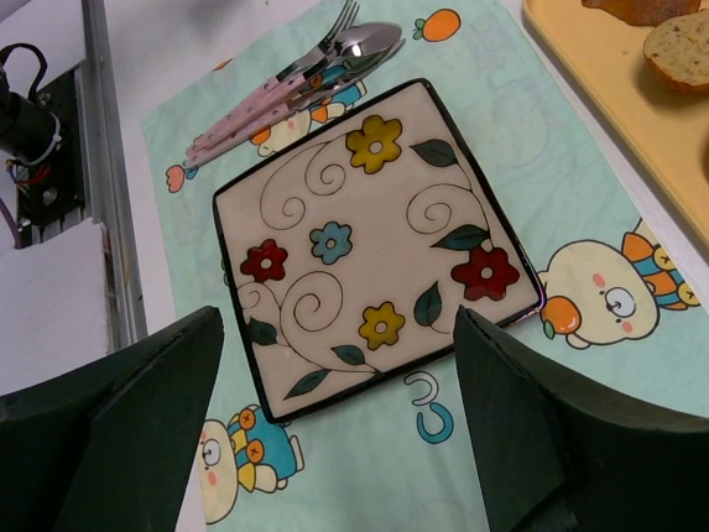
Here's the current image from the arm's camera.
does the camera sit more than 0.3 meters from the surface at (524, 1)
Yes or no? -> Yes
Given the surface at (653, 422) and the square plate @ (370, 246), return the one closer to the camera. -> surface at (653, 422)
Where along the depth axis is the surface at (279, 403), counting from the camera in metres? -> 0.348
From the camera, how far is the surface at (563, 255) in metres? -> 0.319
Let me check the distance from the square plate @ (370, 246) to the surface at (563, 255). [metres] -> 0.135
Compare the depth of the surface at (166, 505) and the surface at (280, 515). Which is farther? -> surface at (280, 515)
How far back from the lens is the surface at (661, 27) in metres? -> 0.317
